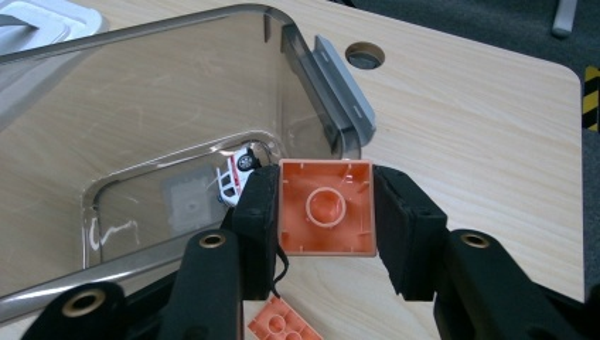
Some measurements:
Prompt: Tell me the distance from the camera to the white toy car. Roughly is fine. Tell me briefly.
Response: It's 255 millimeters away.

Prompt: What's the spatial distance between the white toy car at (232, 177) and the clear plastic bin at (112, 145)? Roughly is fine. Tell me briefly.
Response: I'd say 126 millimeters.

